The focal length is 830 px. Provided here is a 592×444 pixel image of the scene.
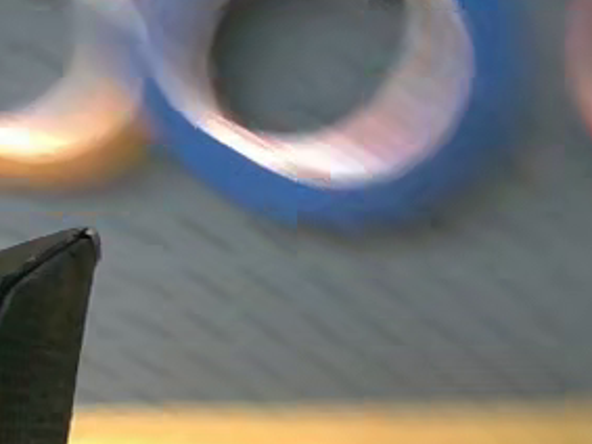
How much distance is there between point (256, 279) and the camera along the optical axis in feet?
1.12

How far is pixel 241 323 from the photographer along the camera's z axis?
357 mm

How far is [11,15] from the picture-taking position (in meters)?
0.27

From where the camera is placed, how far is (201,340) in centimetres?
36.3

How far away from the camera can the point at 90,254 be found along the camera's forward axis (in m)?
0.10
